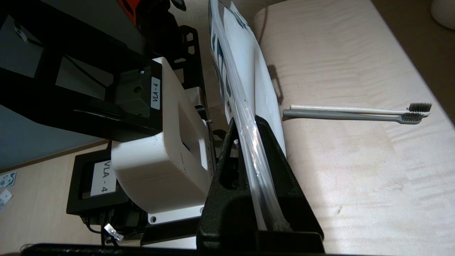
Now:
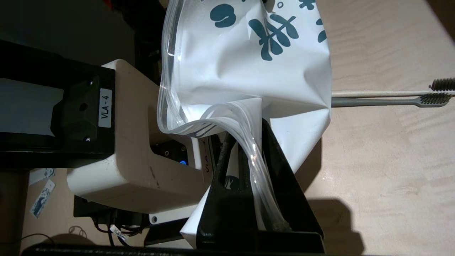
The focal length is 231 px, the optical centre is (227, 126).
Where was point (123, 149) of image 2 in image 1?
[166, 131]
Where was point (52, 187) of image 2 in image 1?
[7, 198]
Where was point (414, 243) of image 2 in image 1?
[400, 229]
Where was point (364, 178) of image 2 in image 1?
[360, 176]
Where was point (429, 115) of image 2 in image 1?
[408, 129]
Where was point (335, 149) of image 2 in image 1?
[336, 153]
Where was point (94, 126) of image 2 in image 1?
[147, 106]
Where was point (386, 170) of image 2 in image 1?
[376, 171]
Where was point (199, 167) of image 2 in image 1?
[206, 167]
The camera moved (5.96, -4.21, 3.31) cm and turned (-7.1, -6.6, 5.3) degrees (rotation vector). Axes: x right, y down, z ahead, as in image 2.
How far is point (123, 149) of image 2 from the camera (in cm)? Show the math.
Match in image 1: (166, 131)
Lens distortion: small
Without the rotation = (166, 131) rotated by (7.1, 6.6, -5.3) degrees = (193, 107)
Disparity in x = 193 − 123 = 70 px
Pixels from centre = 193 − 227 = -34 px
Depth = (focal length × move right − pixels from centre × move ahead) / disparity = (231 × 5.96 − (-34) × 3.31) / 70 = (1376.76 − (-112.54)) / 70 = 1489.3 / 70 = 21.3 cm
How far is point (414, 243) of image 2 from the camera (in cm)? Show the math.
Match in image 1: (400, 229)
Lens distortion: small
Without the rotation = (400, 229) rotated by (7.1, 6.6, -5.3) degrees = (445, 187)
Disparity in y = 187 − 243 = -56 px
Pixels from centre = 187 − 126 = 61 px
Depth = (focal length × move down − pixels from centre × move ahead) / disparity = (231 × (-4.21) − 61 × 3.31) / (-56) = (-972.51 − 201.91) / (-56) = -1174.42 / (-56) = 21.0 cm
